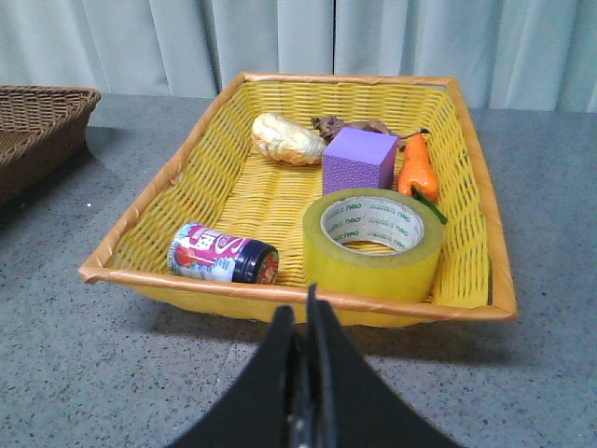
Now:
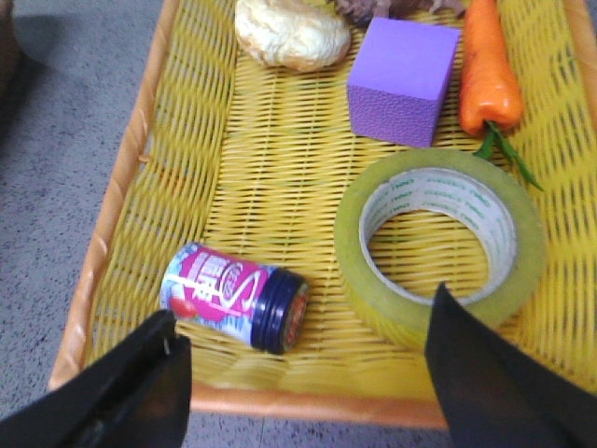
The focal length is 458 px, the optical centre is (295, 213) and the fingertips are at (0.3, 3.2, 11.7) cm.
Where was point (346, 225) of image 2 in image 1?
[312, 216]
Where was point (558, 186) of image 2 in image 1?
[458, 221]
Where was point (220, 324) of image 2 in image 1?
[211, 267]
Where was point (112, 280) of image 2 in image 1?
[136, 235]
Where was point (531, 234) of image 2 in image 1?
[434, 228]
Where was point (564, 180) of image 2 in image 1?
[461, 216]
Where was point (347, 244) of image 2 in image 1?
[311, 224]
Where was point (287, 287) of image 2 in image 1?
[262, 247]
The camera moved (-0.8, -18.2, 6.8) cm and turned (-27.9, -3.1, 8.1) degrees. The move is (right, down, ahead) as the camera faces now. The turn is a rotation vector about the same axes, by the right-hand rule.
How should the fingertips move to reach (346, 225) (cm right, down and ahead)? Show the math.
Match in image 1: (312, 216)
Lens distortion: small
Without the rotation = (312, 216) rotated by (27.9, 3.1, -8.1) degrees = (324, -30)
Disparity in y = -30 - 225 = -255 px
Pixels from centre = -30 - 213 = -243 px
Depth = (focal length * move down - pixels from centre * move ahead) / disparity = (458 * (-18.2) - (-243) * 6.8) / (-255) = (-8335.6 - (-1652.4)) / (-255) = -6683.2 / (-255) = 26.2 cm
Right of the camera = (x - centre x) * depth / focal length = (346 - 295) * 26.2 / 458 = 2.9 cm
Down from the camera = (y - centre y) * depth / focal length = (225 - 213) * 26.2 / 458 = 0.7 cm
Offset = (right, down, depth) - fingertips = (2.9, 0.7, 26.2) - (0.3, 3.2, 11.7) = (2.6, -2.5, 14.5) cm
Would closing now pinch that exact spot? no
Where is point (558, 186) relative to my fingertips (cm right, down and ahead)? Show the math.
Match in image 1: (458, 221)
Lens distortion: small
Without the rotation = (458, 221) rotated by (27.9, 3.1, -8.1) degrees = (493, -52)
Disparity in y = -52 - 186 = -238 px
Pixels from centre = -52 - 213 = -265 px
Depth = (focal length * move down - pixels from centre * move ahead) / disparity = (458 * (-18.2) - (-265) * 6.8) / (-238) = (-8335.6 - (-1802)) / (-238) = -6533.6 / (-238) = 27.5 cm
Right of the camera ~ 15.6 cm
Down from the camera ~ -1.6 cm
Offset = (right, down, depth) - fingertips = (15.6, -1.6, 27.5) - (0.3, 3.2, 11.7) = (15.3, -4.8, 15.8) cm
Would closing now pinch that exact spot? no
